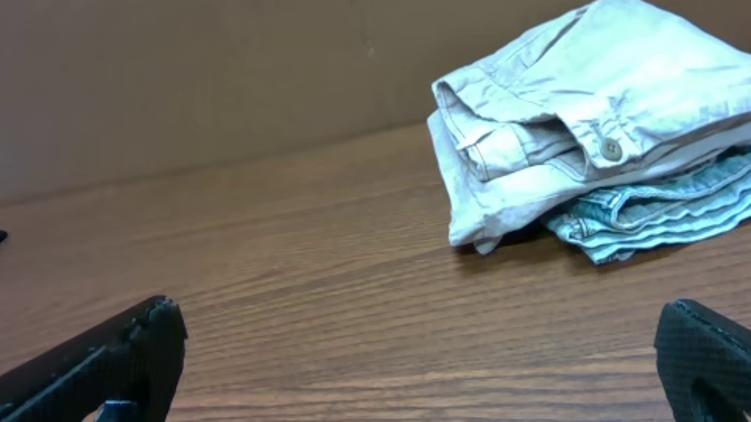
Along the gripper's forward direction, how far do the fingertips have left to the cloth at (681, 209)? 22.6 cm.
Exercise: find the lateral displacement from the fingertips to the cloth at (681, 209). Right: 18.0 cm.
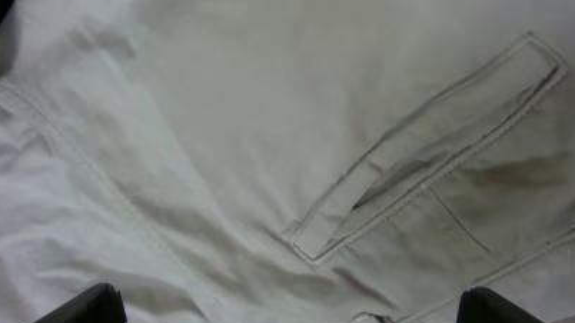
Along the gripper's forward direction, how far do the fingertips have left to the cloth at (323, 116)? 14.8 cm.
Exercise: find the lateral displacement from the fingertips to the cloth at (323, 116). Right: 1.7 cm.
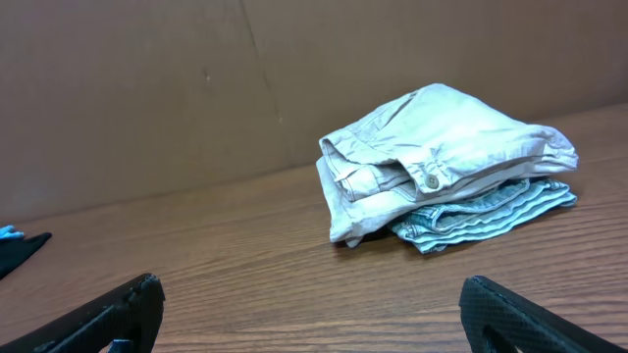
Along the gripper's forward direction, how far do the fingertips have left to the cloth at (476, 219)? 22.6 cm.
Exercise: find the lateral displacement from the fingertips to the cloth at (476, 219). Right: 18.0 cm.
